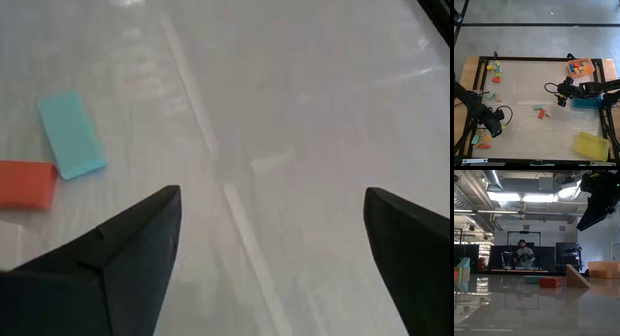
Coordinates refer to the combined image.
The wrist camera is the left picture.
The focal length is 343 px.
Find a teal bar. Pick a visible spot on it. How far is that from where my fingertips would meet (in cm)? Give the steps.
Where the fingertips would meet: pixel (273, 203), depth ≈ 10.9 cm
Teal bar: pixel (72, 133), depth ≈ 24.0 cm
Forward = object depth − fingertip depth = 24.0 − 10.9 = 13.1 cm
Right of the fingertips ≈ -12.9 cm
Down from the fingertips ≈ -2.7 cm
Distance = √(forward² + right² + down²) = √(13.1² + (-12.9)² + (-2.7)²) = 18.6 cm
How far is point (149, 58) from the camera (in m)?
0.29
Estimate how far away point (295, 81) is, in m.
0.31
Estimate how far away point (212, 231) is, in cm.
24.7
